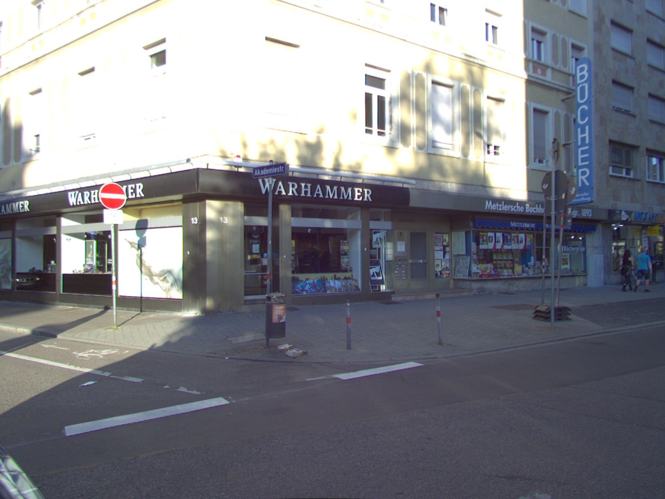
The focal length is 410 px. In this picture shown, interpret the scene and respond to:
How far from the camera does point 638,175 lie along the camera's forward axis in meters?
21.8

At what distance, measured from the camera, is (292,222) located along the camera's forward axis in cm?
1179

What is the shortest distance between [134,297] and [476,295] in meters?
11.6

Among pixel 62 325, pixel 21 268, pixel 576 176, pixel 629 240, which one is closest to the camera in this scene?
pixel 62 325

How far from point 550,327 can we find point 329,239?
363 inches

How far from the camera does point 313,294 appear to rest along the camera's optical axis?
12.1 m

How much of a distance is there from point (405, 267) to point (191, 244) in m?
7.63

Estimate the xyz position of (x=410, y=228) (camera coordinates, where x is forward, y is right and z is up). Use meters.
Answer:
(15.13, 2.85, 0.75)

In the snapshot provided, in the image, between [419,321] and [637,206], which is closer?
[419,321]

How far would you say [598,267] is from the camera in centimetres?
1888

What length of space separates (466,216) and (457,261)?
181 cm

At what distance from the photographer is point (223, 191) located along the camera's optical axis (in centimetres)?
1027

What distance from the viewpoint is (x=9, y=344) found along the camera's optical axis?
8.31m

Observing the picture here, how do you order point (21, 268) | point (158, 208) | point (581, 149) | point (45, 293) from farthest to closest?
point (581, 149)
point (21, 268)
point (45, 293)
point (158, 208)

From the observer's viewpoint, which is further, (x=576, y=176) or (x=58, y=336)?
(x=576, y=176)

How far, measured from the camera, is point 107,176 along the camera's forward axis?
11269 mm

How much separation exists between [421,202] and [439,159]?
217 cm

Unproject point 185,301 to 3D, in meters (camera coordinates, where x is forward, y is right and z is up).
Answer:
(10.81, -3.84, -1.33)

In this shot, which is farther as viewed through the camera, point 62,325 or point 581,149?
point 581,149

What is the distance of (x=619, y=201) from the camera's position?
67.3 feet

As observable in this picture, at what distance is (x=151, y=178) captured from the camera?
10719 millimetres

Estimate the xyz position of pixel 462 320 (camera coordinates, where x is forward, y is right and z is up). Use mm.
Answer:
(10077, 3130, -1667)

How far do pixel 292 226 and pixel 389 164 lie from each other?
4.08 m
